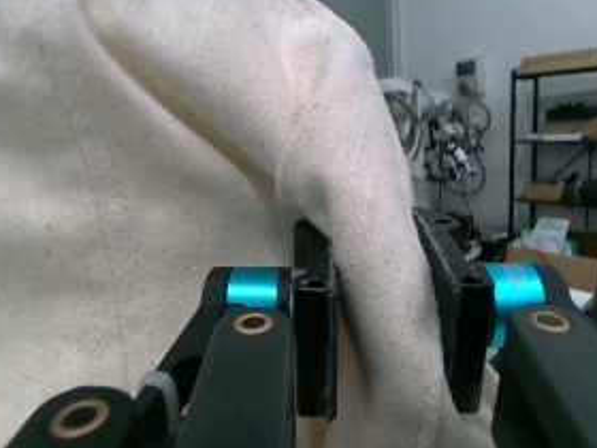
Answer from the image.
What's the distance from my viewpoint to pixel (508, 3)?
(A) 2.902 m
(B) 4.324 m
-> A
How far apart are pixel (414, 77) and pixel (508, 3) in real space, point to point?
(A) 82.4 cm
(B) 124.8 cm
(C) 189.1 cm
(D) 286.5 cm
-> A
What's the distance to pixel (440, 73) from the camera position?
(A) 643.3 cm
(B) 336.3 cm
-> B
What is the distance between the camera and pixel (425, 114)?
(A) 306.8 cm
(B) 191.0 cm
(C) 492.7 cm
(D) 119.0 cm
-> A
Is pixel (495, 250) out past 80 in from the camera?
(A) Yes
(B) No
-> A
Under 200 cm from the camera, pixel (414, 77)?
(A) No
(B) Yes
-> A
